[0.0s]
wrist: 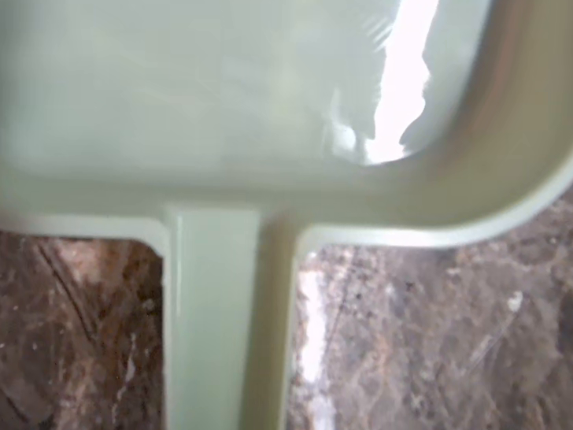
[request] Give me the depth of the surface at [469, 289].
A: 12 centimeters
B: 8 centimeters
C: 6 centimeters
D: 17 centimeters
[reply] A
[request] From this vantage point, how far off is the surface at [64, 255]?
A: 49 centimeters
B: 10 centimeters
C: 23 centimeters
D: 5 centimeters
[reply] B
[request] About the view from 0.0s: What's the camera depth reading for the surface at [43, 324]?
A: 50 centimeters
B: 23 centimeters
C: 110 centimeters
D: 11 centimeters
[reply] D
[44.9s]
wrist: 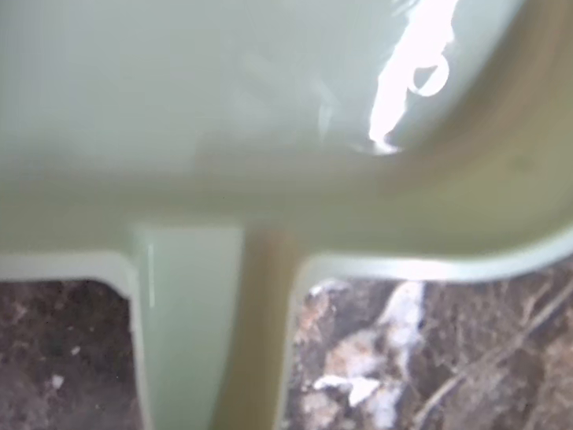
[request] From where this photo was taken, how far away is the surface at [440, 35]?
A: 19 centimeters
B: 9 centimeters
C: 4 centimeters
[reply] B
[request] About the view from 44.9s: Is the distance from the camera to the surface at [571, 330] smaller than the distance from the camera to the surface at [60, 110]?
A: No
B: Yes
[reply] A
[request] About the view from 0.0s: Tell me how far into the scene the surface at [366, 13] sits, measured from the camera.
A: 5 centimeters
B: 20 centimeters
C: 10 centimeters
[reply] C
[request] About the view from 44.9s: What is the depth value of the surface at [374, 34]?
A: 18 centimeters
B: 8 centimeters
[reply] B
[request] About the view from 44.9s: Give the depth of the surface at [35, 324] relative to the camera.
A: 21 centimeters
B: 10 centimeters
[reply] B
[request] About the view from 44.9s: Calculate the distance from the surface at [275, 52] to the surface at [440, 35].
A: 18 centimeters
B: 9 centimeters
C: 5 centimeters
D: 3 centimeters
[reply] D
